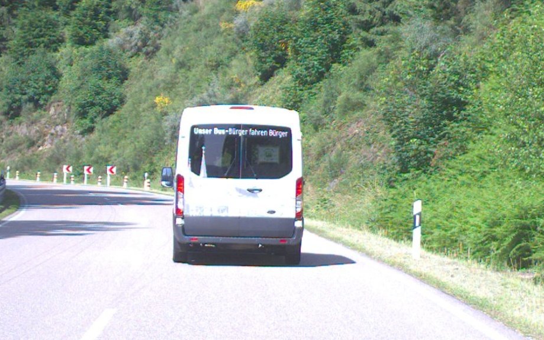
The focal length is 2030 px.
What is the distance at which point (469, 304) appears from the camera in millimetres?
22713

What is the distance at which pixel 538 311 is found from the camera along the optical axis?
69.7 feet

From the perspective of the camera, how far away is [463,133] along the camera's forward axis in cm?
5290

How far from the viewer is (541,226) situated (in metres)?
33.8

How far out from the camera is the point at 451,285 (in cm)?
2662

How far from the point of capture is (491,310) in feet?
72.5

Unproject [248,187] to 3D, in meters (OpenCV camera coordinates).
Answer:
(-0.34, 0.25, 30.23)

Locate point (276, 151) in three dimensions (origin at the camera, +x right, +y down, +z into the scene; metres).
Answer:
(0.07, -0.28, 30.20)

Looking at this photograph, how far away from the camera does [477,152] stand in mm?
50686

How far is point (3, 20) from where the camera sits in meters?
76.6

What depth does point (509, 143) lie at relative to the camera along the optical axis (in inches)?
1640
